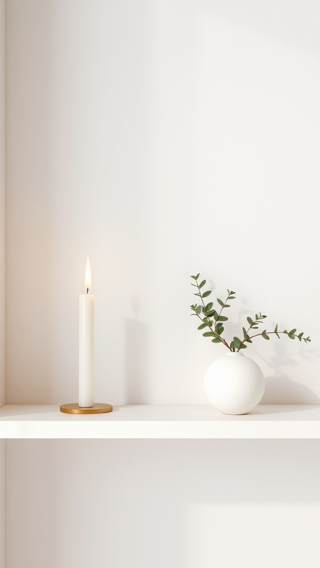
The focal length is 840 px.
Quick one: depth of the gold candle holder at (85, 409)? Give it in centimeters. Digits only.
125.1

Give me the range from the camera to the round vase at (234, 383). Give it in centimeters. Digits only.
123.6

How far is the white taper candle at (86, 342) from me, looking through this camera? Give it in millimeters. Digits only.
1260

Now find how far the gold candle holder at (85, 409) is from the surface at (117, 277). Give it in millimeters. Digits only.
234

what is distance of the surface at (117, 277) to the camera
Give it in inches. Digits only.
53.9

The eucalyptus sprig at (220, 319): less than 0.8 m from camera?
Nope

